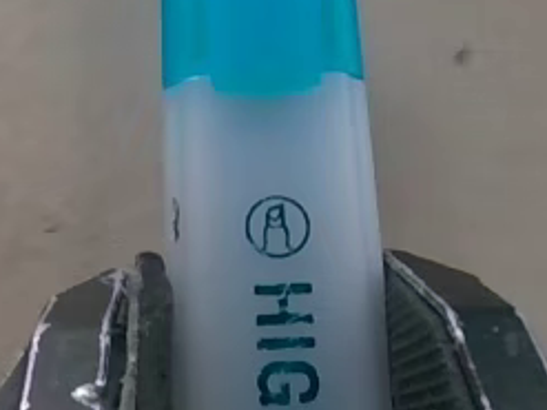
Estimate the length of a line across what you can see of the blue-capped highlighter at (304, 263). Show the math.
Physical size ~ 2.2 cm
Edges: (171, 271), (379, 260)
Apparent size = sqrt((379 - 171)**2 + (271 - 260)**2) = 208 px
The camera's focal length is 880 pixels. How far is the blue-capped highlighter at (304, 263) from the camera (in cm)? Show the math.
Distance from the camera = focal length * physical size / apparent size = 880 * 2.2 / 208 = 9.3 cm
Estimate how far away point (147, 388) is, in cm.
7.7
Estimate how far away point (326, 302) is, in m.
0.089
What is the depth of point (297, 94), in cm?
9.5
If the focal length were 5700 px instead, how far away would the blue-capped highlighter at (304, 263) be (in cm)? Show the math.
Distance from the camera = focal length * physical size / apparent size = 5700 * 2.2 / 208 = 60.3 cm
